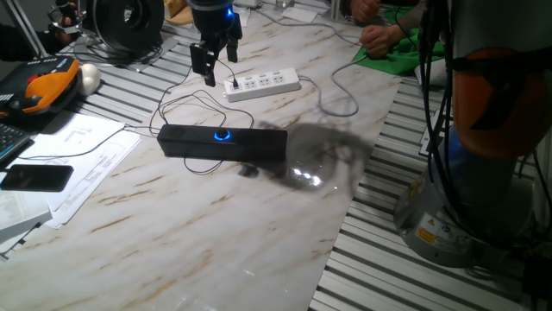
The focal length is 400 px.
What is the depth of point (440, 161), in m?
0.692
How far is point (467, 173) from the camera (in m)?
0.664
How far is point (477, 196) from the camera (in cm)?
65.9
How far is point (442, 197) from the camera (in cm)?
68.9
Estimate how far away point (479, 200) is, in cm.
66.1
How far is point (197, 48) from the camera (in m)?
0.730
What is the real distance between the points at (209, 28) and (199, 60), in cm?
6.2
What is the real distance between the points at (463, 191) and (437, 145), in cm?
9.2
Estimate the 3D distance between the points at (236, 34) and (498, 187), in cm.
57.5
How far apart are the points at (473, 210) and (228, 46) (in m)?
0.571
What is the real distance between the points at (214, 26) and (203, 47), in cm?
4.2
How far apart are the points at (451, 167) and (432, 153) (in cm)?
4.5
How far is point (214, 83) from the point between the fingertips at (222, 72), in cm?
5.0
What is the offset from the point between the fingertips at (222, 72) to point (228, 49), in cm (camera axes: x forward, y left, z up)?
0.7, -1.2, 4.9
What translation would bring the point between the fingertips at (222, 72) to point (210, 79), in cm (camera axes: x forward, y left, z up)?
-4.6, 1.8, -2.5
